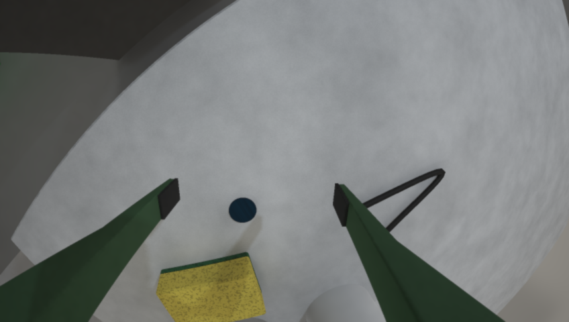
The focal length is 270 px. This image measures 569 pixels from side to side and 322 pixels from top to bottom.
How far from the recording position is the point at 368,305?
0.255 m

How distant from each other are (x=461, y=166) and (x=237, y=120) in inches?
10.41

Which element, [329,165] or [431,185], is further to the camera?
[431,185]

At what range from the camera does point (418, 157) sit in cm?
25.2

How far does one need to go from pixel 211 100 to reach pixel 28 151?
4.767 ft

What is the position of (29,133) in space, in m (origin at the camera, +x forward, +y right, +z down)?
(0.894, -1.278, -0.140)

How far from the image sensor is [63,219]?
0.191 m

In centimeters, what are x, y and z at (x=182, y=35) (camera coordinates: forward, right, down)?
(96.4, -42.5, -52.2)

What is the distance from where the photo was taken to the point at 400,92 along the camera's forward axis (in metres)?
0.225

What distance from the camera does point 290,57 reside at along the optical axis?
0.196m

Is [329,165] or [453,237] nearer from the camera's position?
[329,165]

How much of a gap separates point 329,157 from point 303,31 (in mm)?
108

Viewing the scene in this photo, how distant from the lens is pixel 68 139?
0.966 m

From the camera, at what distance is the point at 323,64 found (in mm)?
203

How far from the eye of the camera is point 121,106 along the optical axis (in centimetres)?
17.8

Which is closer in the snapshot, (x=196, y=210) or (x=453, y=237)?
(x=196, y=210)

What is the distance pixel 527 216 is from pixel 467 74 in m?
0.382
